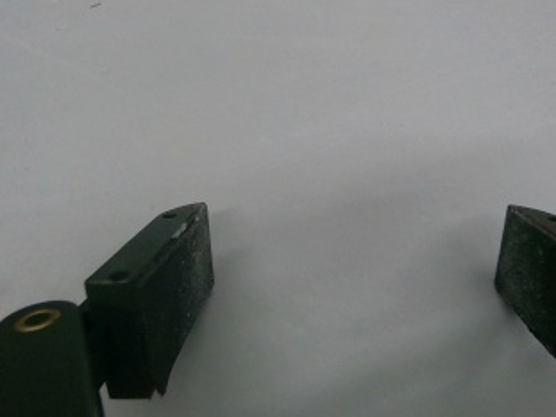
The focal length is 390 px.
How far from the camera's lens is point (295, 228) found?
4.61 inches

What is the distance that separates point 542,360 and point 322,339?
0.187 ft

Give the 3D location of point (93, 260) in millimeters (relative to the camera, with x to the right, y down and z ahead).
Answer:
(-54, 15, 120)

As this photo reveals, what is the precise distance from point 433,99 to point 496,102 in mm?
22

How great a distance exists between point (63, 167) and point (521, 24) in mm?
180

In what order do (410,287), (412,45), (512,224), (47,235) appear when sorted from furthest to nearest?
(412,45), (47,235), (410,287), (512,224)

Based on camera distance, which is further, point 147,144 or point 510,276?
point 147,144

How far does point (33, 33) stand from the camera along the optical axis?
0.553ft

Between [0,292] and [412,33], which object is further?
[412,33]

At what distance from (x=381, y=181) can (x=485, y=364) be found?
2.31 inches

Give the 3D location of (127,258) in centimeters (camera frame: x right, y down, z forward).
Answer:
(-2.6, 0.9, 7.1)

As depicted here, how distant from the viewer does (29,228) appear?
128 millimetres

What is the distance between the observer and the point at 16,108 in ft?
0.49

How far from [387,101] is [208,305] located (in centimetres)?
9.1

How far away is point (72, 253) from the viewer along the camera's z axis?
0.12 meters

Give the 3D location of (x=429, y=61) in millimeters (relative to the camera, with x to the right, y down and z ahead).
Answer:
(58, -56, 142)

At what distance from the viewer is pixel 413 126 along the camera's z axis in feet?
0.42

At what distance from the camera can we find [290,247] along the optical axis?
0.12 m

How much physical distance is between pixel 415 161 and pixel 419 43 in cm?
5.6

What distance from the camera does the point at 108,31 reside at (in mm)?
165

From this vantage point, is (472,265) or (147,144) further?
(147,144)

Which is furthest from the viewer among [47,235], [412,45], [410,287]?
[412,45]

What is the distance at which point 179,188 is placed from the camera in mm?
128
